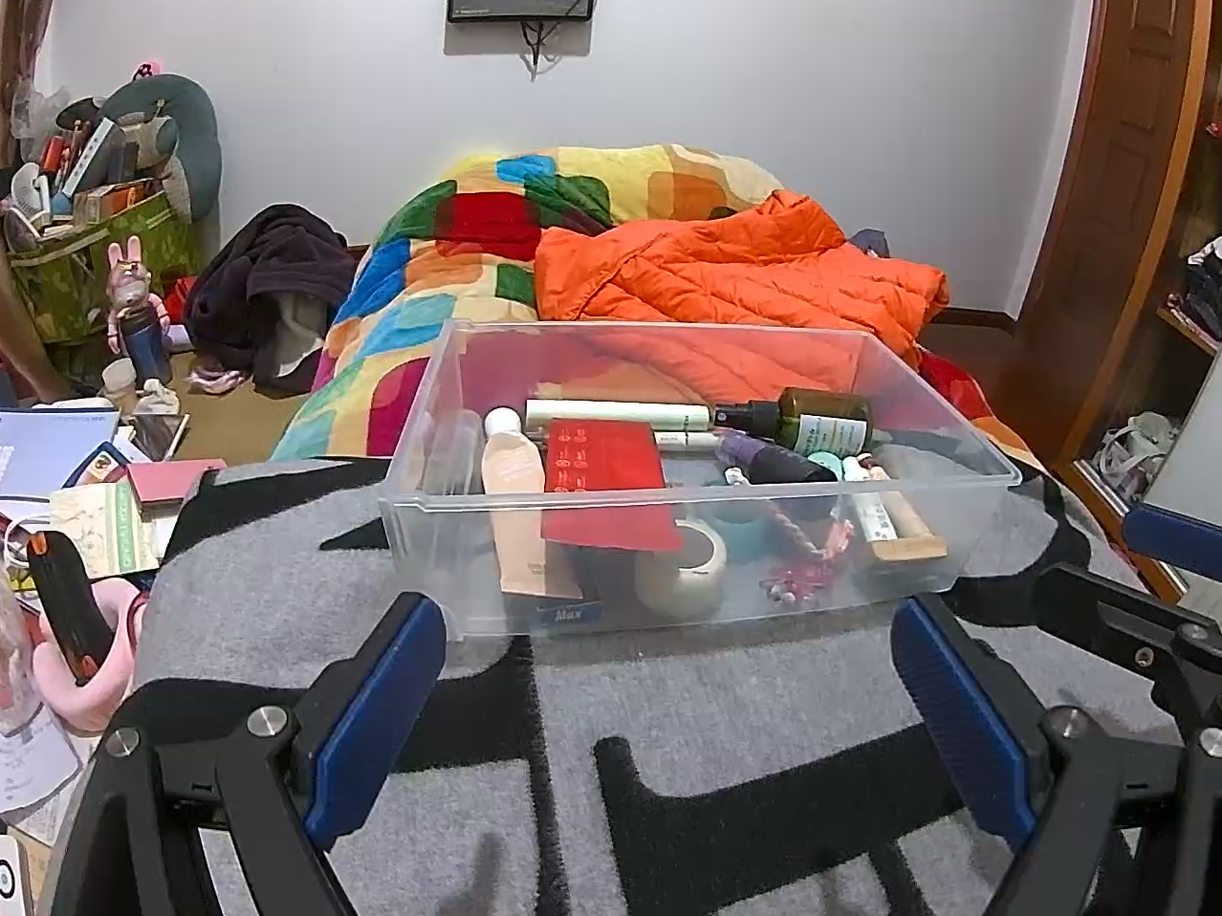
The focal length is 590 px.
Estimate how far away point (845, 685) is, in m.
0.213
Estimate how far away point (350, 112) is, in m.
1.320
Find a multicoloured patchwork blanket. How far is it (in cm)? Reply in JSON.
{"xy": [454, 252], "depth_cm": 75.1}
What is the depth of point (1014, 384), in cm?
200.7
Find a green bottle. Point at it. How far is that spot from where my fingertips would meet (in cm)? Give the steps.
Where the fingertips would meet: pixel (669, 590), depth ≈ 13.1 cm
Green bottle: pixel (810, 421), depth ≈ 32.7 cm
Ahead = object depth - fingertip depth = 32.7 - 13.1 = 19.6 cm
Right of the fingertips ≈ 8.0 cm
Down from the fingertips ≈ -4.4 cm
Distance = √(ahead² + right² + down²) = √(19.6² + 8.0² + (-4.4)²) = 21.6 cm
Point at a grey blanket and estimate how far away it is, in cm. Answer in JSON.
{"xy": [666, 844], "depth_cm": 15.1}
